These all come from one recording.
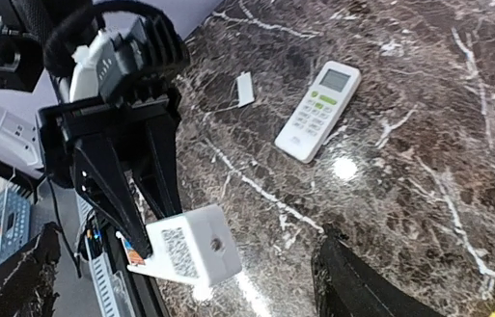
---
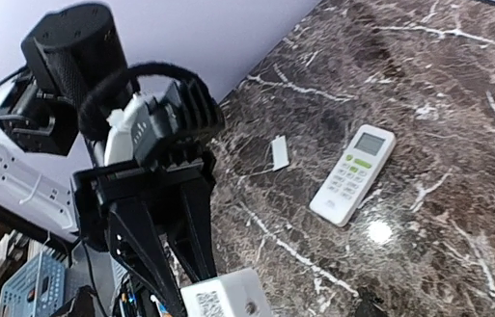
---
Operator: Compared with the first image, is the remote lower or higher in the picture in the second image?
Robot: lower
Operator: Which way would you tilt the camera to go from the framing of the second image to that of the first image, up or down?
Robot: down
